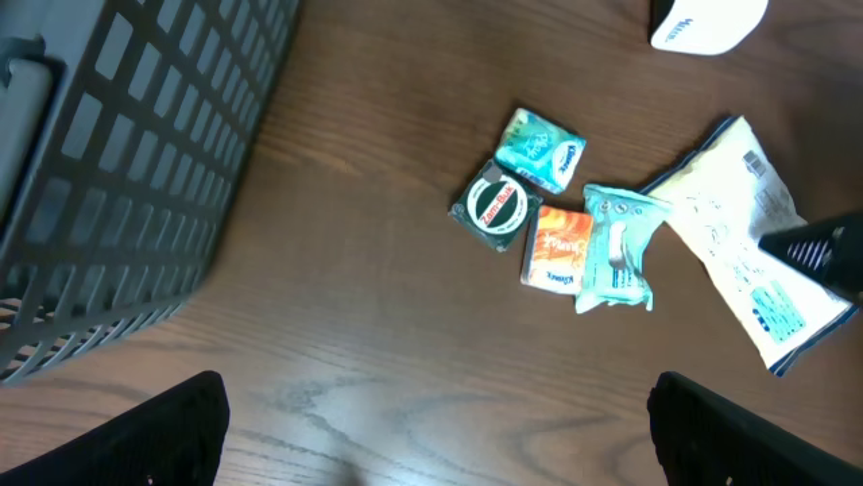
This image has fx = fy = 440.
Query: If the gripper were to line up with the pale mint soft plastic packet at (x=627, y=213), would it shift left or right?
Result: right
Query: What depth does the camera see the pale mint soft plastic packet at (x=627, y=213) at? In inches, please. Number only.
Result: 15.8
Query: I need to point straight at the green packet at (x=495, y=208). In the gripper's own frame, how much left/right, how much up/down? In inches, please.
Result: 2.2 right; 3.0 down
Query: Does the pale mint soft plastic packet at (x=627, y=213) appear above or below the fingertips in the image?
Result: above
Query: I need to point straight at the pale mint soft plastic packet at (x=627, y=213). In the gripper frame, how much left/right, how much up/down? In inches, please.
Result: 7.0 right; 3.2 down
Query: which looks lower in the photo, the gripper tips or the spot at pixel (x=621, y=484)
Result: the spot at pixel (x=621, y=484)
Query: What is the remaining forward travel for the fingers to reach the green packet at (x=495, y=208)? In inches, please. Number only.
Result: 12.0
